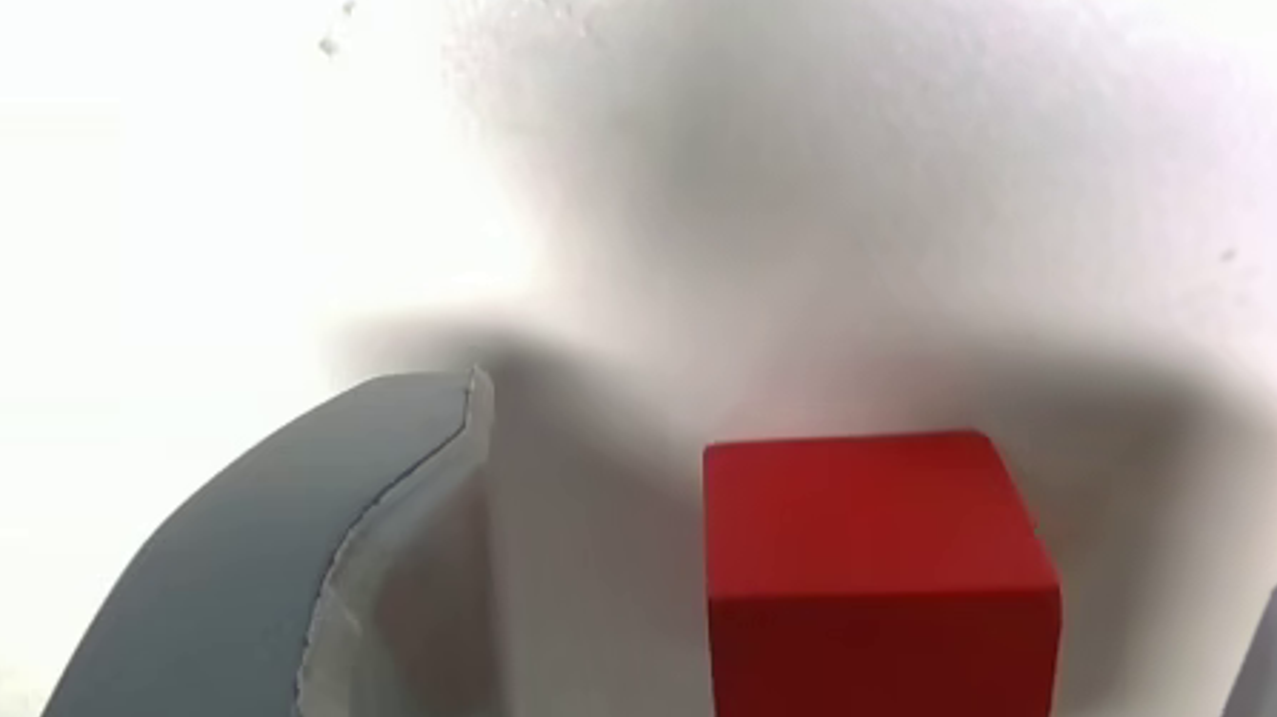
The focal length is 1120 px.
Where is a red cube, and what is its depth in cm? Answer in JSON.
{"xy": [881, 627], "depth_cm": 13.0}
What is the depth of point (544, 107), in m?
0.147
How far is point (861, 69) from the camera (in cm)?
13.9
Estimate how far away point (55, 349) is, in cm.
17.7
